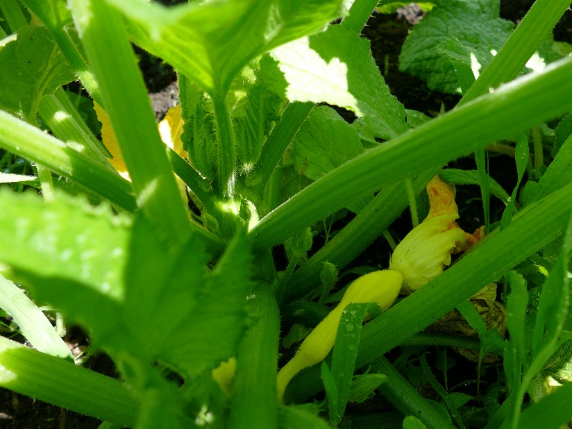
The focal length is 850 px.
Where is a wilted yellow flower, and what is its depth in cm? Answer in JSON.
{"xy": [432, 239], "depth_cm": 55.6}
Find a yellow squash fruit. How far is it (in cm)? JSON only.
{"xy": [330, 324], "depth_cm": 49.9}
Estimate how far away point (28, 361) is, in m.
0.440
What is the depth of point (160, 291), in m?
0.346
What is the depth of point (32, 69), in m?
0.518
